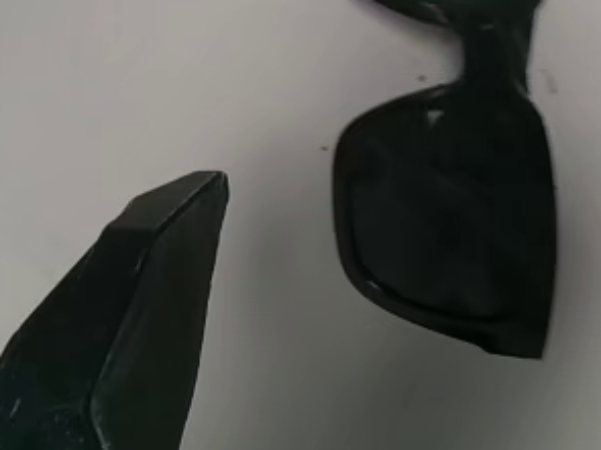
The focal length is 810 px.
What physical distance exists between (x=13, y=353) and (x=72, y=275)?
0.041 ft

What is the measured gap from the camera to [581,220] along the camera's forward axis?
19.4 cm

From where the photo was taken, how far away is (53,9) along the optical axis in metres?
0.177

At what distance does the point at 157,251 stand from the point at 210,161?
9.2 centimetres

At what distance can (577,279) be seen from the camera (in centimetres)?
20.0

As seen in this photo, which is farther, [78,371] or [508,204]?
[508,204]

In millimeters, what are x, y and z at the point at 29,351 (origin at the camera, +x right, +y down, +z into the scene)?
(-27, 13, 85)

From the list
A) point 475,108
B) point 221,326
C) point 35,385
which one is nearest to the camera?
point 35,385

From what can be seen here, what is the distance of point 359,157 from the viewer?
183 millimetres

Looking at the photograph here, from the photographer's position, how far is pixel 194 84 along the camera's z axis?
0.183 m

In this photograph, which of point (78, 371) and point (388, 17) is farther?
point (388, 17)

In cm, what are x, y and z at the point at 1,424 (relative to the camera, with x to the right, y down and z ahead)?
(-2.7, 1.8, 7.7)

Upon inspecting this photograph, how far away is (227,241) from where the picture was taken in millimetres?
197

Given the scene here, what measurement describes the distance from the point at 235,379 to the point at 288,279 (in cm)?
3.0

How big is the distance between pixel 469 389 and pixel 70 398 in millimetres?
150

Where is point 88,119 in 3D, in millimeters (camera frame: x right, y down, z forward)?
(-48, -25, 186)

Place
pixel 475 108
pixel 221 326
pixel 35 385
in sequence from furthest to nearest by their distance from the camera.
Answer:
1. pixel 221 326
2. pixel 475 108
3. pixel 35 385

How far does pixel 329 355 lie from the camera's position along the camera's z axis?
0.208 metres

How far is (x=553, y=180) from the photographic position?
6.82 inches

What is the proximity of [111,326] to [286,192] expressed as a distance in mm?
108

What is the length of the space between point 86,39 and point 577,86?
0.372ft

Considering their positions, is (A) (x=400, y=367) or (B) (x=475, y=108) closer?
(B) (x=475, y=108)

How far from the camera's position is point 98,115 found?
186mm
